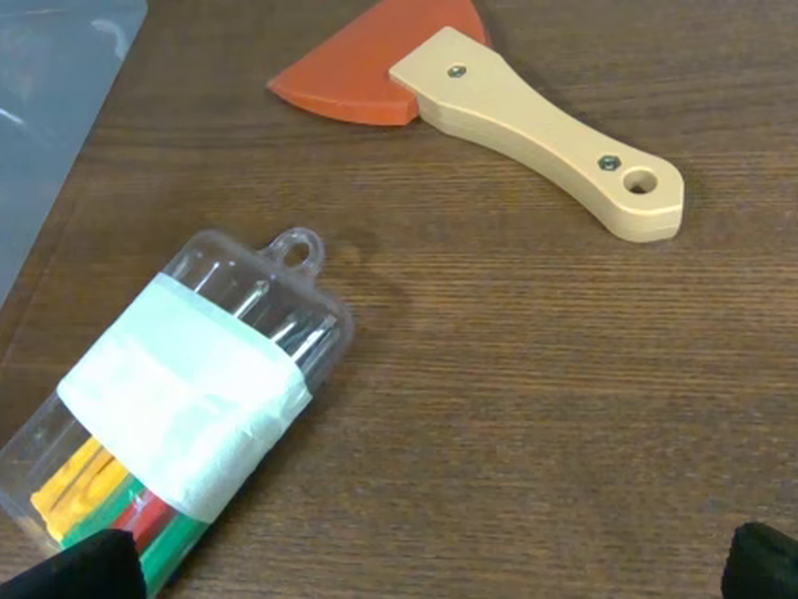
The overall length of the container at (135, 453) works out to 0.123 m.
